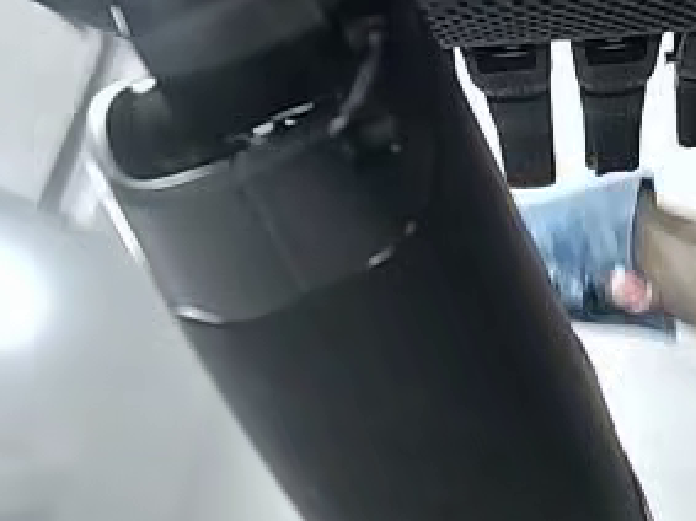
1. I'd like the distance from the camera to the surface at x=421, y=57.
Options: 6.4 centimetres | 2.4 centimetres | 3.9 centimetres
6.4 centimetres
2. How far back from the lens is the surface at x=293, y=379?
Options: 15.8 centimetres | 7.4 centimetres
7.4 centimetres
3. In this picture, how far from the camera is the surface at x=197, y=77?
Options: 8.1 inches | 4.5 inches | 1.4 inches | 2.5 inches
2.5 inches
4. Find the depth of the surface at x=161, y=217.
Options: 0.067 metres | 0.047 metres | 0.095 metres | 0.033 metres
0.067 metres
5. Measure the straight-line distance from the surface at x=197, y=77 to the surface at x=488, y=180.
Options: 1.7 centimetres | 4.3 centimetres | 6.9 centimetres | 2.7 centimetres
2.7 centimetres
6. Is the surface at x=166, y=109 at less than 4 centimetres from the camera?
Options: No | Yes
No
